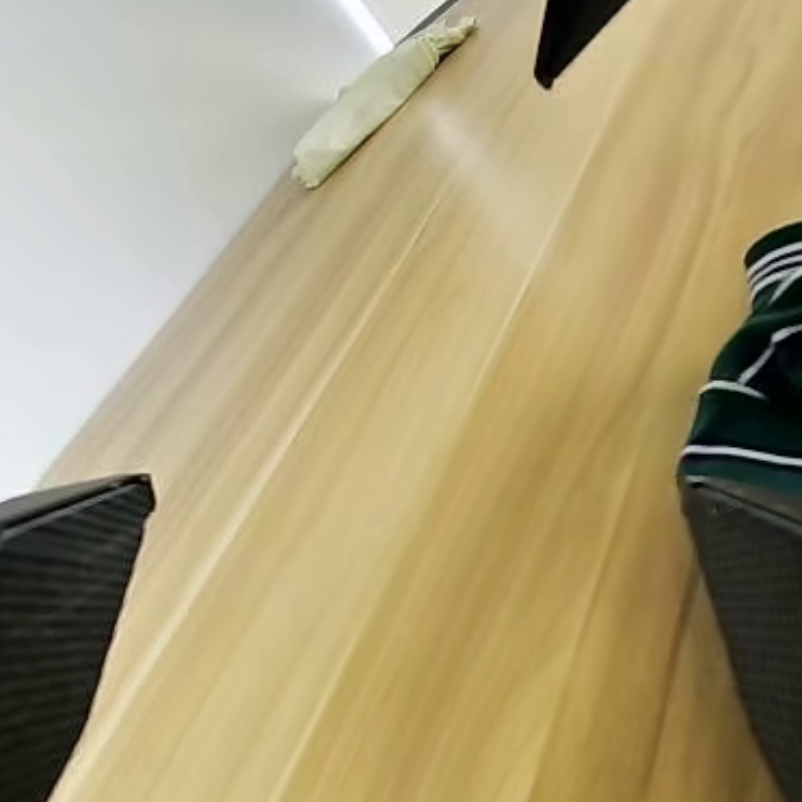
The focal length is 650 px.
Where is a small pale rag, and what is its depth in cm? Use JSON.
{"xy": [375, 83], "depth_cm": 65.8}
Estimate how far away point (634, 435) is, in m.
0.182
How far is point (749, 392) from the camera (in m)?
0.155
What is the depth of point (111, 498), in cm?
8.7
